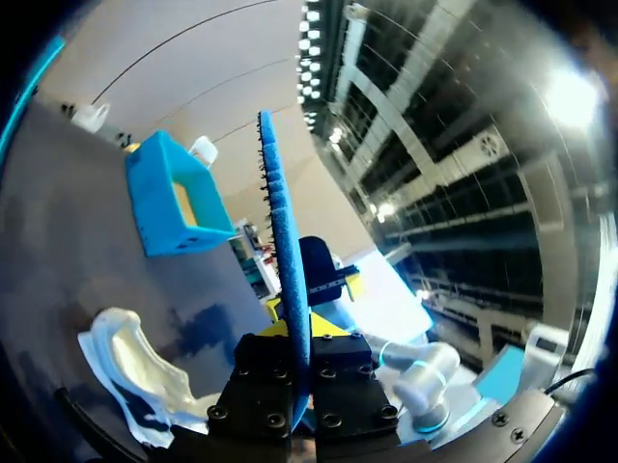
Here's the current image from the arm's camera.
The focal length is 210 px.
* **the surface at (351,75) camera range:** 4.43 m.
* **the surface at (176,97) z distance from camera:** 1.20 m.
* **the surface at (396,145) distance to camera:** 4.85 m.
